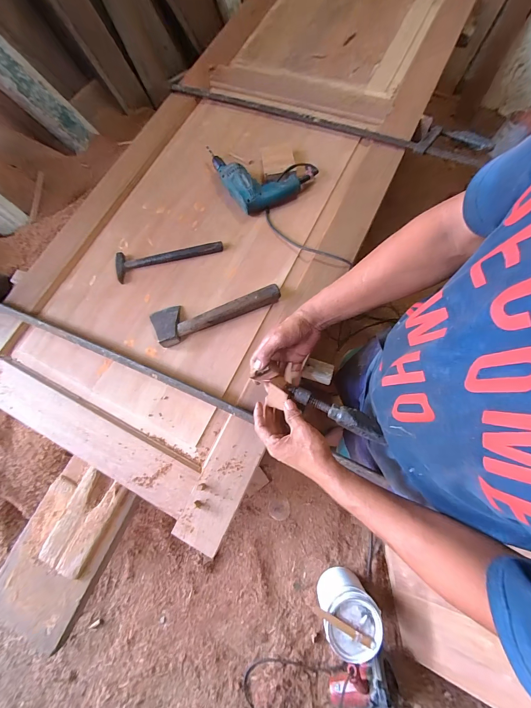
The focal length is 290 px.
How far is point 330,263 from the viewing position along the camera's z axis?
73.4 centimetres

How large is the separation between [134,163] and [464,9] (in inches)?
50.94

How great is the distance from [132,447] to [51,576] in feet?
1.080

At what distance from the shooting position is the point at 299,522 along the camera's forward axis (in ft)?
3.978

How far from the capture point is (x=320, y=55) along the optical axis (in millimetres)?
983

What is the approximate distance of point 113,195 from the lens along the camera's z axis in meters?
0.936

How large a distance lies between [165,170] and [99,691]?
6.025ft

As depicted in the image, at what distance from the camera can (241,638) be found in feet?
3.608

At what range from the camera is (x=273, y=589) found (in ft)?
3.727

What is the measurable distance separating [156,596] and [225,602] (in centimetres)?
27.3

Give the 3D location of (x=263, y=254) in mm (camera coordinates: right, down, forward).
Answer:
(-5, -265, 781)

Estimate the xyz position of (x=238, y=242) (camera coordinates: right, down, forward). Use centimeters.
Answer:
(-7.3, -30.1, 78.9)

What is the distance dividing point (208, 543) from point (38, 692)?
1.257 metres

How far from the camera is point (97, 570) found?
0.644m

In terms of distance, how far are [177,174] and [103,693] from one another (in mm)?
1827

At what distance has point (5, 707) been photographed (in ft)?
3.490

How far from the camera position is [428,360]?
0.324 m

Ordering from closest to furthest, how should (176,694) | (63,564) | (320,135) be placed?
(63,564) → (320,135) → (176,694)

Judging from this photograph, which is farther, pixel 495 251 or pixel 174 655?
pixel 174 655

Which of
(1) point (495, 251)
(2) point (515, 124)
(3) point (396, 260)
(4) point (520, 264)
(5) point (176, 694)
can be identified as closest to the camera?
(4) point (520, 264)

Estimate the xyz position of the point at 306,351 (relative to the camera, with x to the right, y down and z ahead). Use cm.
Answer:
(7.6, -0.4, 54.4)

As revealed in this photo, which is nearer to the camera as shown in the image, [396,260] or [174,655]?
[396,260]

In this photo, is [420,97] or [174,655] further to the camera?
[174,655]
